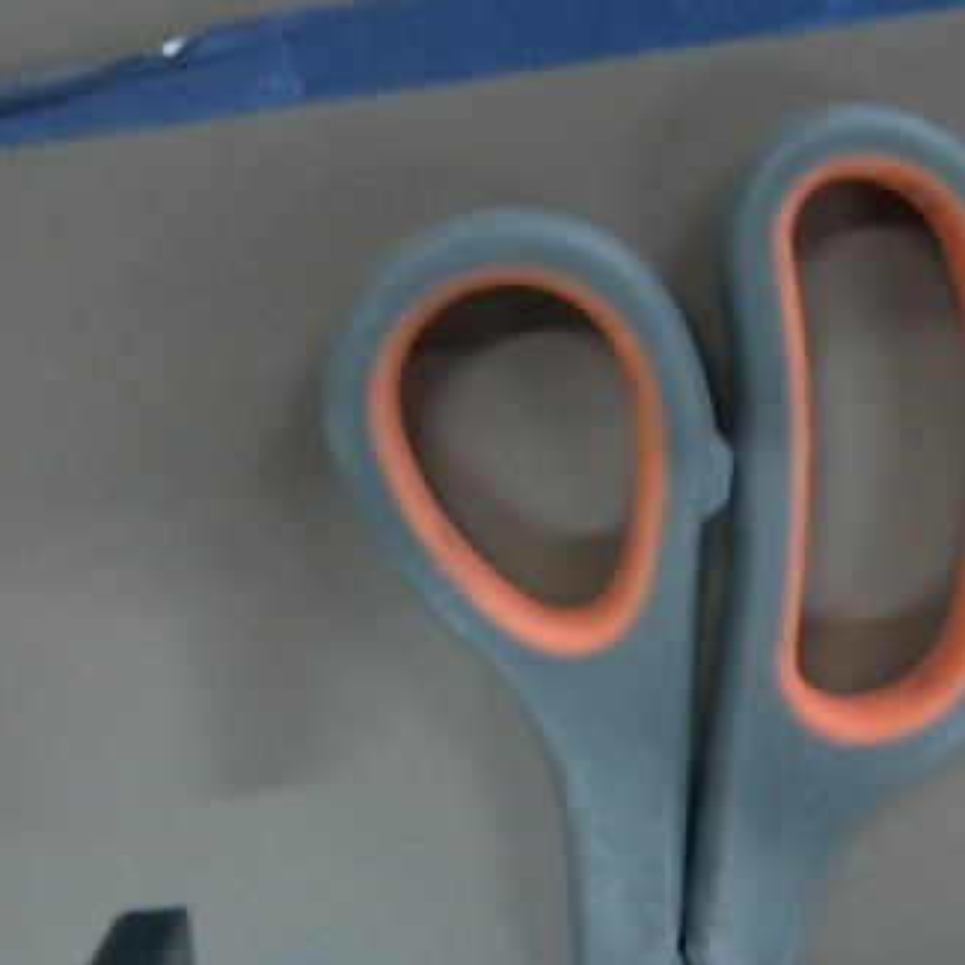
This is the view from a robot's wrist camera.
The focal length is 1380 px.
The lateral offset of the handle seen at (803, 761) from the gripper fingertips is 0.023 metres to the right.
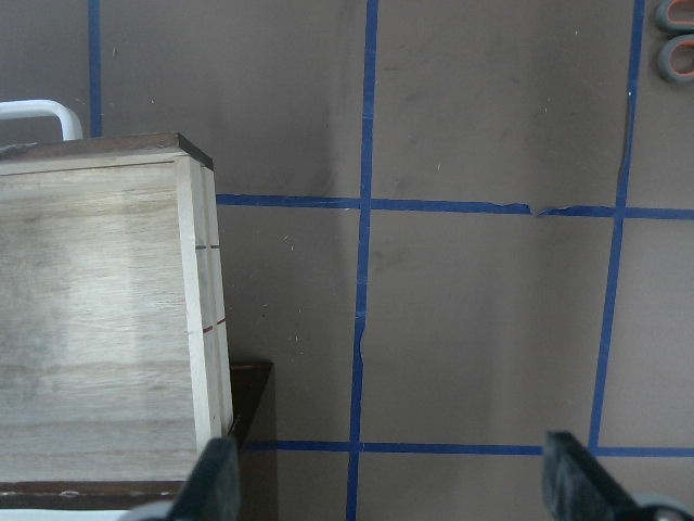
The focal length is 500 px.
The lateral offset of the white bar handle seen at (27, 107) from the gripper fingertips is 0.219 metres to the left.
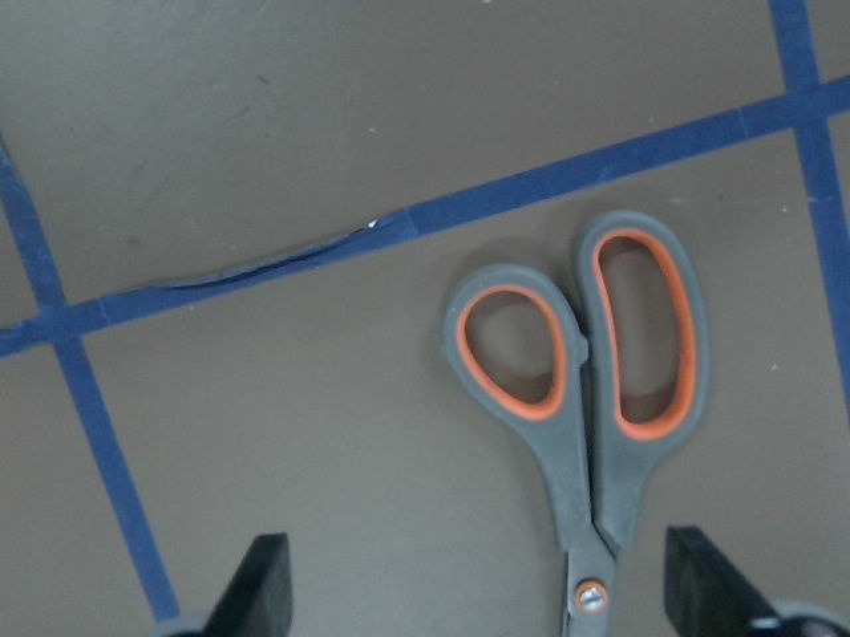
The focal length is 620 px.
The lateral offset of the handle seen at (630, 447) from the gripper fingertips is 0.051 metres to the right.
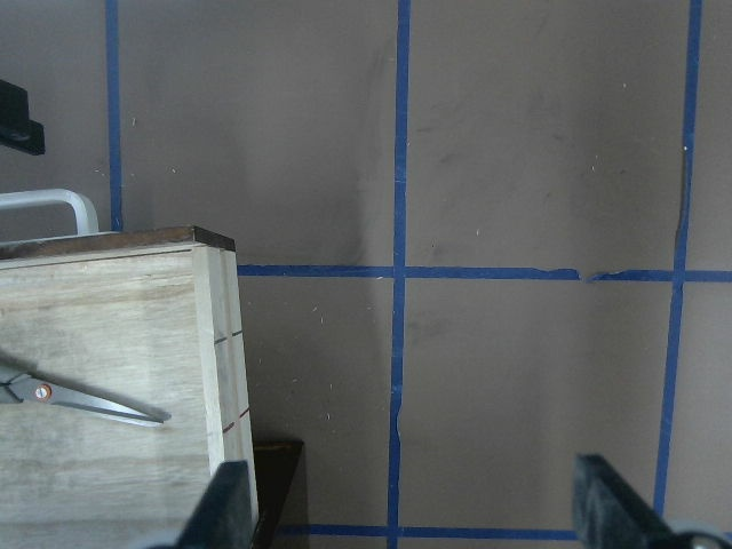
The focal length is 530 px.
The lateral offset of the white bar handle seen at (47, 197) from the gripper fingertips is 0.212 metres to the left.
